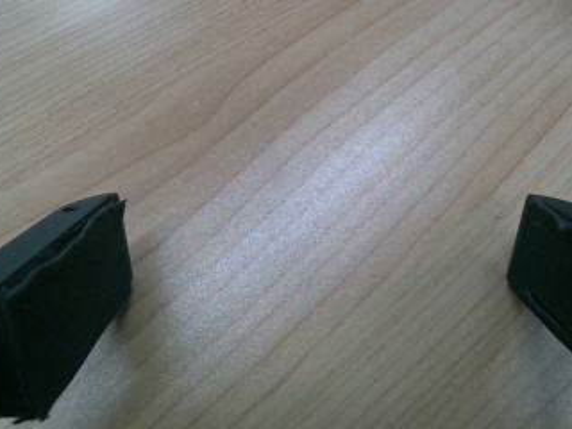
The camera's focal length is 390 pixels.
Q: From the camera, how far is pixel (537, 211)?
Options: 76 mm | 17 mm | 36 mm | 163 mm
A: 76 mm
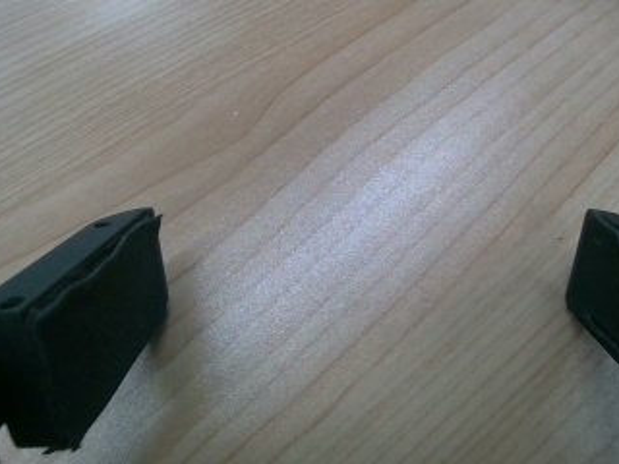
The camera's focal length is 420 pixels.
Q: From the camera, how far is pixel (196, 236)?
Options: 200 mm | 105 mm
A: 105 mm
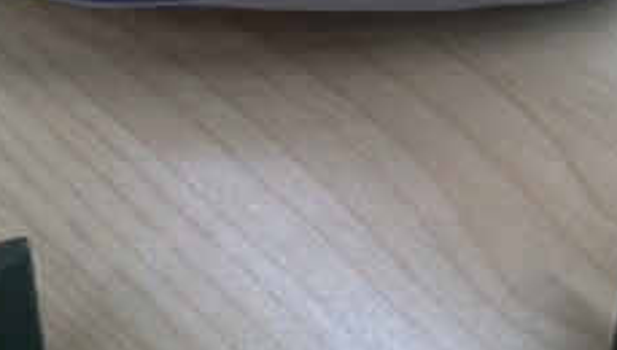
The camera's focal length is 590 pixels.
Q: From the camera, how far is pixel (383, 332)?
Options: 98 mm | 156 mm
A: 98 mm
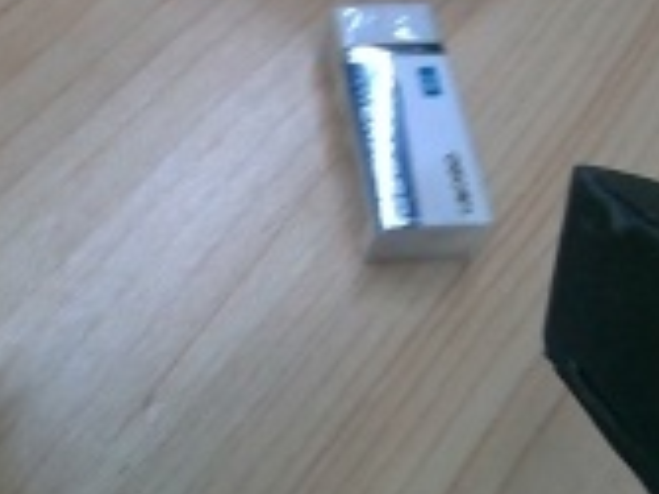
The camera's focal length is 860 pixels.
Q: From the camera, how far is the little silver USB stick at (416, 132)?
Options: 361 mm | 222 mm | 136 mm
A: 136 mm
